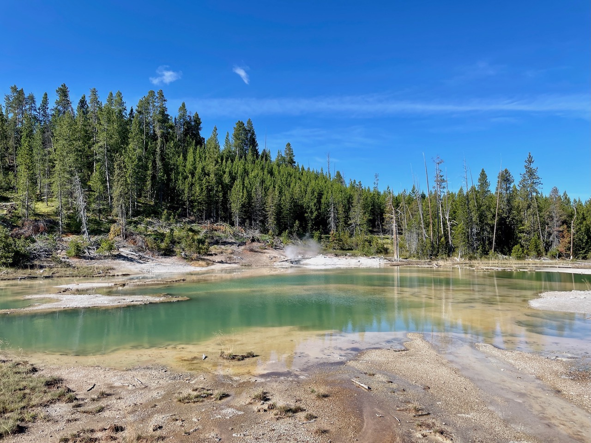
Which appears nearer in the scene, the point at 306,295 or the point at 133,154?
the point at 306,295

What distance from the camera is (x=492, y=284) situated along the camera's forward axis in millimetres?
34000

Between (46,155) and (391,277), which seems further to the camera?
(46,155)

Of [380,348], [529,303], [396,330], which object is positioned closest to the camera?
[380,348]

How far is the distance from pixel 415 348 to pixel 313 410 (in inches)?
277

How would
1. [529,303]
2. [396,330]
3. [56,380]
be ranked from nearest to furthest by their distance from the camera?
[56,380], [396,330], [529,303]

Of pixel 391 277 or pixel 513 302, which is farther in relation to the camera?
pixel 391 277

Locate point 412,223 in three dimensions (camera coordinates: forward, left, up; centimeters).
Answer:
(7494, -2692, -48)

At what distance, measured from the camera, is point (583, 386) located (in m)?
9.41

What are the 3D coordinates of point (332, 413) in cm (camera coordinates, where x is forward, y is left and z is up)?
(780, -88, -460)

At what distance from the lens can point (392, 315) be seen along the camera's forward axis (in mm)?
20016

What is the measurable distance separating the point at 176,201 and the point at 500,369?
7577 cm

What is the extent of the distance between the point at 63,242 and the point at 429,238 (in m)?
66.5

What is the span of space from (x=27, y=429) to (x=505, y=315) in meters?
22.1

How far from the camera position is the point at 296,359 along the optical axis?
11.9 m

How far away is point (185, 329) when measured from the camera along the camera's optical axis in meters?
16.9

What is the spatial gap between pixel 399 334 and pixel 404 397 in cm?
720

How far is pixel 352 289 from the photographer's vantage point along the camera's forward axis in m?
31.4

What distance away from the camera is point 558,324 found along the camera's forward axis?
1700cm

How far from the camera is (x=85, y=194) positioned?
2233 inches

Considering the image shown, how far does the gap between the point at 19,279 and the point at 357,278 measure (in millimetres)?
37362

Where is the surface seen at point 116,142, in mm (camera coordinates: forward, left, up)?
(68562, 37746, 16566)

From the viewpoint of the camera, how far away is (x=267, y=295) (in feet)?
91.0
